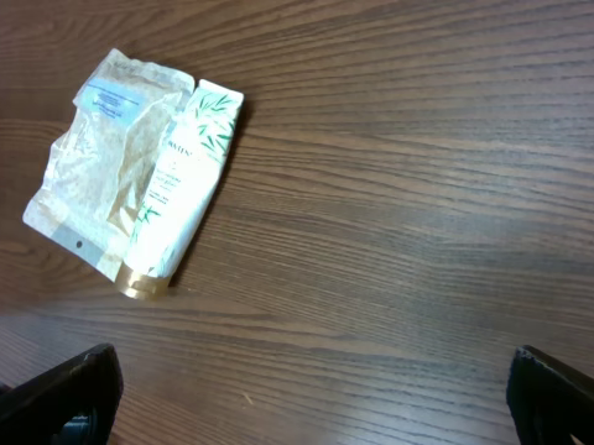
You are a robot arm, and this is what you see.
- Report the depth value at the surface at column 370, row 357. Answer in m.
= 0.321
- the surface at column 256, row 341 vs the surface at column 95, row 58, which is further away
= surface at column 95, row 58
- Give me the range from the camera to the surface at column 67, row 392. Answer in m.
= 0.077
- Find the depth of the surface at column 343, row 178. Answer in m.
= 0.331
